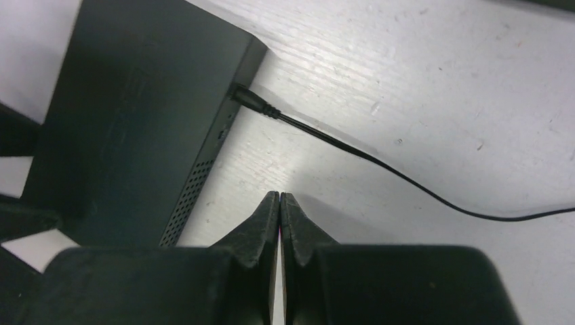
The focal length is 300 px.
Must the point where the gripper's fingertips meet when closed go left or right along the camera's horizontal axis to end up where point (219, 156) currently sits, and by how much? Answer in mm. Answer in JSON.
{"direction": "left", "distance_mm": 37}

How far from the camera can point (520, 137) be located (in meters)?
0.14

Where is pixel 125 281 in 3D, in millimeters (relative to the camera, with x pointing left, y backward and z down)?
(17, -31, 13)

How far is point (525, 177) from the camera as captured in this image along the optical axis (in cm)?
14.1

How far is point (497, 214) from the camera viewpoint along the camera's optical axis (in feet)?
0.48

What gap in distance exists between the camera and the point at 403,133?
0.15m

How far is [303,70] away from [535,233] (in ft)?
0.47

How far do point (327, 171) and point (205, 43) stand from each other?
9.1cm

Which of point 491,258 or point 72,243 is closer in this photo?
point 491,258

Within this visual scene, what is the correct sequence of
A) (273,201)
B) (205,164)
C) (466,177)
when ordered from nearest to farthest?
(273,201) < (466,177) < (205,164)

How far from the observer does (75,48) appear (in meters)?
0.16

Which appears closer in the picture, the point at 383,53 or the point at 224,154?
the point at 383,53

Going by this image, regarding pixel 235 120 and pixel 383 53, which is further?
pixel 235 120

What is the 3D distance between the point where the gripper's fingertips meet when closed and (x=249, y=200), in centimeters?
3.3

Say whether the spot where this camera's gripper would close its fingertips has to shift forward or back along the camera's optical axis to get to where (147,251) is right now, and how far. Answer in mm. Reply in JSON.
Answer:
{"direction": "back", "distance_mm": 116}

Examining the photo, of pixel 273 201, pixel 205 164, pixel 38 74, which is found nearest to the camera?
pixel 273 201

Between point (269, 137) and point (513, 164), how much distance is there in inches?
4.88

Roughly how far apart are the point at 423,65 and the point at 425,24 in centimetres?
1.9

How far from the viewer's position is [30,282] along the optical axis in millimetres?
231

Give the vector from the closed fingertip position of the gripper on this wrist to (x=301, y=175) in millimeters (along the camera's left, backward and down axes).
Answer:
(-12, -18, -11)

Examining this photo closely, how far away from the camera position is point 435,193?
15.1cm

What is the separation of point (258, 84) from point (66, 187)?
13.3 cm

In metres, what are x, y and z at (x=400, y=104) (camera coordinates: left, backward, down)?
(-0.059, -0.150, -0.029)

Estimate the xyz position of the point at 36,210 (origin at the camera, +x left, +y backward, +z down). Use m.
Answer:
(0.130, -0.152, 0.025)

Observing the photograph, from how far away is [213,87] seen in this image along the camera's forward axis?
147 mm

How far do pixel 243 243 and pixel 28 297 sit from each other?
0.856 feet

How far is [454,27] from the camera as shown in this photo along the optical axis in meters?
0.14
